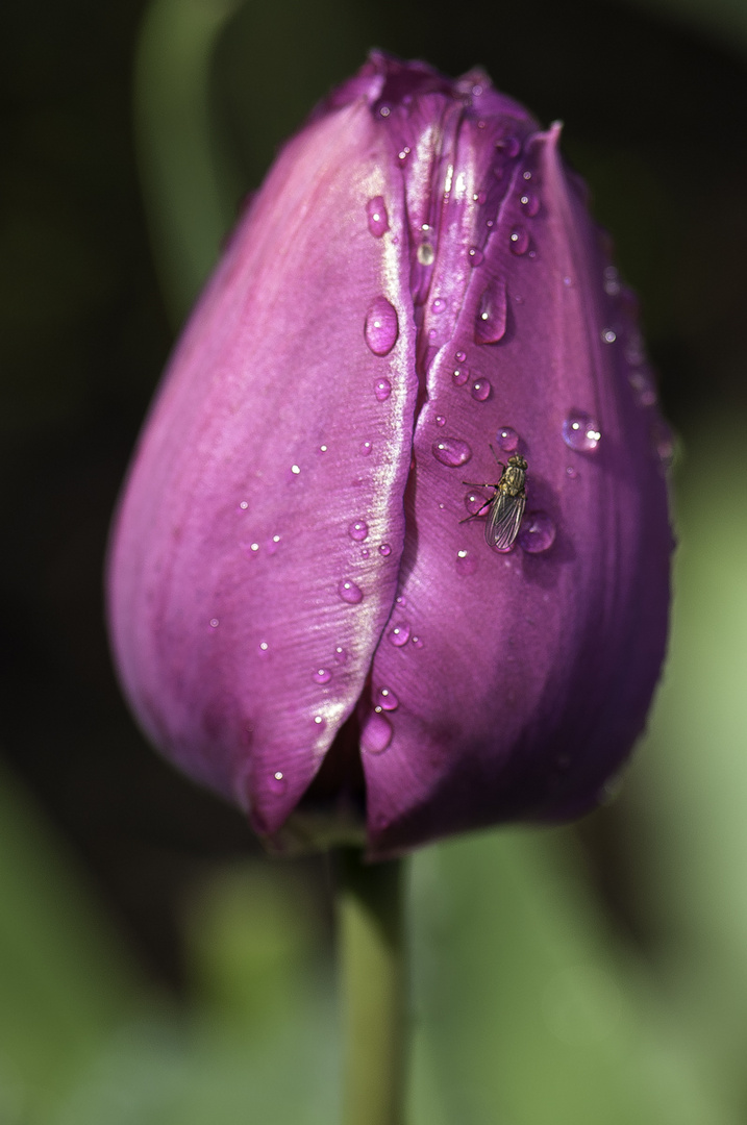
[INFO] d(the tulip petal located at (273, 479), the fly located at (503, 503)): 0.016 m
[INFO] d(the spot at (310, 303), the purple tulip located at (374, 498)): 0.015 m
[INFO] d(the spot at (541, 642), the spot at (472, 272)): 0.026 m
